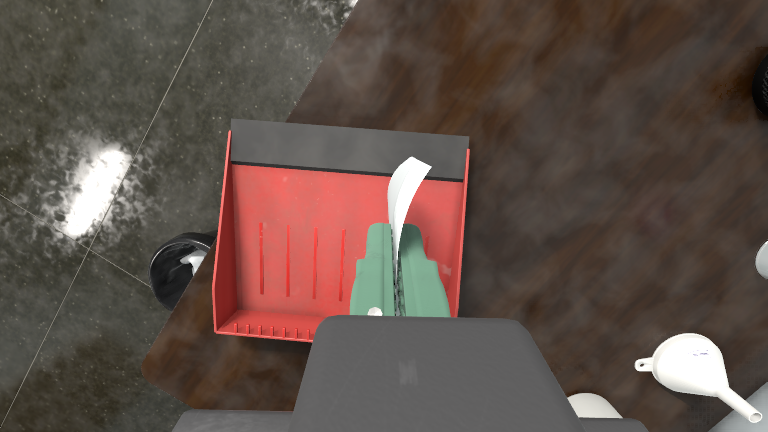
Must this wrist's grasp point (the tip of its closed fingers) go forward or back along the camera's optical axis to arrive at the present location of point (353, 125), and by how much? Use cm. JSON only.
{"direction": "forward", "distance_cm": 16.5}

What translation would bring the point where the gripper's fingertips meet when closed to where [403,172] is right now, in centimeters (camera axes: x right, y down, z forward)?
(0.7, -3.7, 3.0)

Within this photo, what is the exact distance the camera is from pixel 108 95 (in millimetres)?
1007

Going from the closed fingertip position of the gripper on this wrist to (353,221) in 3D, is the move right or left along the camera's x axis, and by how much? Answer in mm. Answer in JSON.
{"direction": "left", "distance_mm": 37}

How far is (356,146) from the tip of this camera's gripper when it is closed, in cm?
18.8

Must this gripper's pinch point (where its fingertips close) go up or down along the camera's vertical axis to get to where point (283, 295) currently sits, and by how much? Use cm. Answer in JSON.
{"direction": "down", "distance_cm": 7.9}

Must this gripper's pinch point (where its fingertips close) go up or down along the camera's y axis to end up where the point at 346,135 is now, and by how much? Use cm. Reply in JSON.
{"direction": "up", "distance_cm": 9.3}

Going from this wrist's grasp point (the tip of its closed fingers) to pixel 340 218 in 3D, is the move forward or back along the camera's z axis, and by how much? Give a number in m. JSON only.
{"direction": "forward", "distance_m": 0.184}

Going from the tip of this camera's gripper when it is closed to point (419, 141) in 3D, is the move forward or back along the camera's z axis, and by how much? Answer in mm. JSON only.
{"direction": "forward", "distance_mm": 164}

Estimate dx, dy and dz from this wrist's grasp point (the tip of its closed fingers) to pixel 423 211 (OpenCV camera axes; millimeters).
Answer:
(37, -16, 178)

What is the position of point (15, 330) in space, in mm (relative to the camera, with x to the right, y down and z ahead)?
(-1356, 421, 1216)

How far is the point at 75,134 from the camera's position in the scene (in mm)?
1039

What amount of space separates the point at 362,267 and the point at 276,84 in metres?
0.998

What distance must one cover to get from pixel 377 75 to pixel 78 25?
1172 mm

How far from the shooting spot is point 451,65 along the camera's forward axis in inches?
12.47

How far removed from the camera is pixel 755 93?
1.009 ft

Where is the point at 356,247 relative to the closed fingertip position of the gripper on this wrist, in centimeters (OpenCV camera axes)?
(-3.5, 2.3, 19.1)

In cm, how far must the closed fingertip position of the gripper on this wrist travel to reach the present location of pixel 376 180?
18.0

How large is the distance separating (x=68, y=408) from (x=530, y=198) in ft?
6.043

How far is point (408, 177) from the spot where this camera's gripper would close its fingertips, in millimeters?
33
